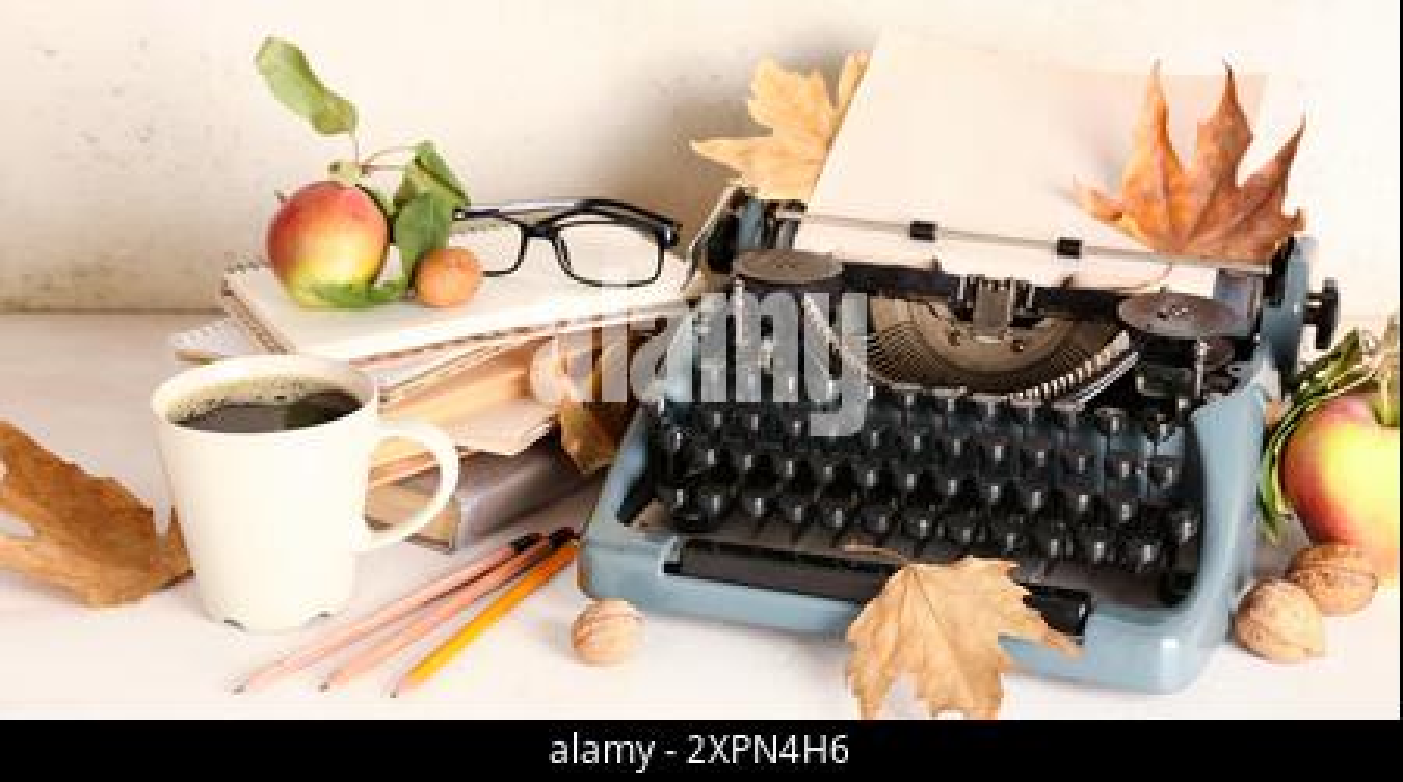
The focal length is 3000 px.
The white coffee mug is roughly 0.11 m across.
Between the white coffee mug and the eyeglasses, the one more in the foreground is the white coffee mug.
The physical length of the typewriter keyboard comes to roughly 0.23 m.
